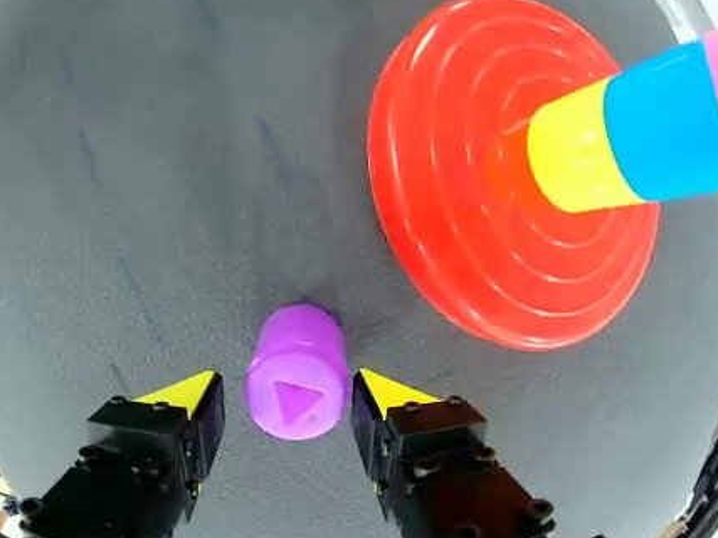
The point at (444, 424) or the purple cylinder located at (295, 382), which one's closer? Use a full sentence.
In the comparison between the purple cylinder located at (295, 382) and the point at (444, 424), the closer to the camera is the point at (444, 424).
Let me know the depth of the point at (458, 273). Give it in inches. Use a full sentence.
The camera's distance to the point at (458, 273) comes out to 5.3 inches.
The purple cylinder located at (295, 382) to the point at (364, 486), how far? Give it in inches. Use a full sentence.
The actual distance between the purple cylinder located at (295, 382) and the point at (364, 486) is close to 4.3 inches.
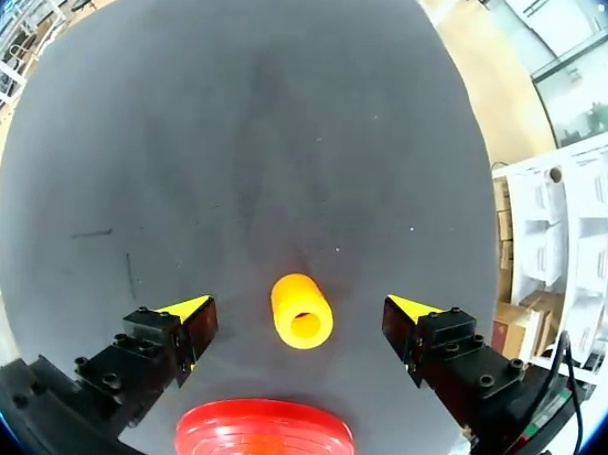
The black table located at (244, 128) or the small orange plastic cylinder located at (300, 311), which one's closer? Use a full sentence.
In the comparison between the small orange plastic cylinder located at (300, 311) and the black table located at (244, 128), the closer to the camera is the small orange plastic cylinder.
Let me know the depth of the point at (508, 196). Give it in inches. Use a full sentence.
The camera's distance to the point at (508, 196) comes out to 38.7 inches.
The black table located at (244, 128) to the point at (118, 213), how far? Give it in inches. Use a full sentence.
The actual distance between the black table located at (244, 128) and the point at (118, 213) is close to 4.6 inches.
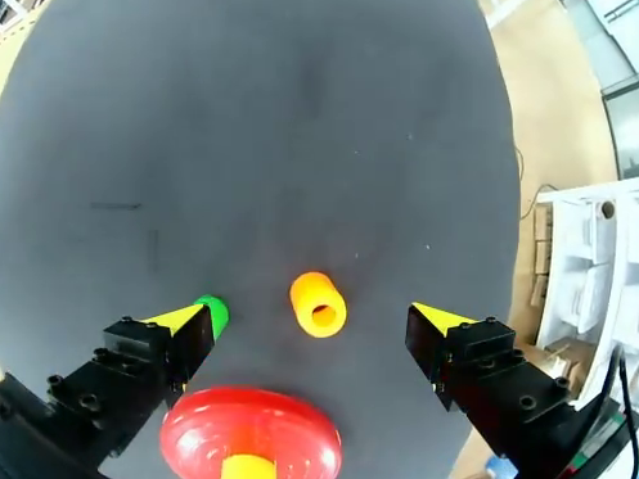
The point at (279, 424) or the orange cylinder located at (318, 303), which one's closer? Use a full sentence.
In the comparison between the orange cylinder located at (318, 303) and the point at (279, 424), the closer to the camera is the orange cylinder located at (318, 303).
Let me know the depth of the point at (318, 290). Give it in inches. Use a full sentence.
The camera's distance to the point at (318, 290) comes out to 6.1 inches.
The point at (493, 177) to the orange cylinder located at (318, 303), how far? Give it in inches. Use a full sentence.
The actual distance between the point at (493, 177) and the orange cylinder located at (318, 303) is close to 7.6 inches.
